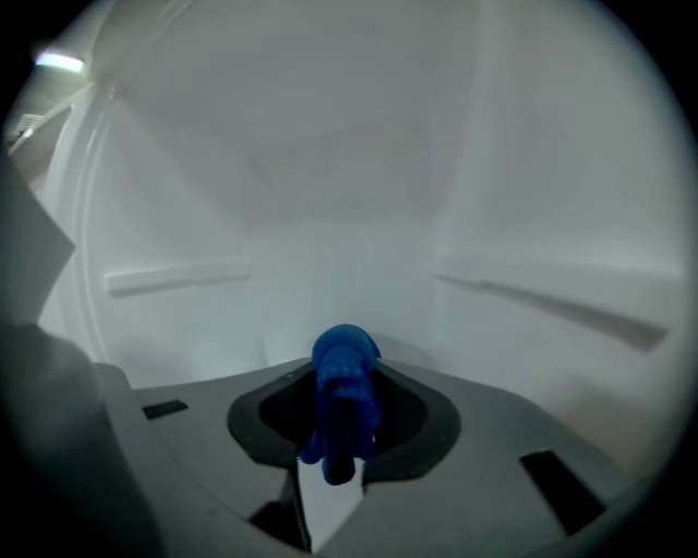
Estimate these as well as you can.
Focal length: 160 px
Query: Locate a white back wall and estimate the distance from the camera (centimeters).
Result: (x=326, y=207), 15.3 cm
Query: Please estimate how far the spot at (x=259, y=191) lies from the spot at (x=268, y=303). I need it in centimeters.
Result: Roughly 13.0 cm.
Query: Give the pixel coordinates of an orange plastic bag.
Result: I don't see any orange plastic bag in this image.
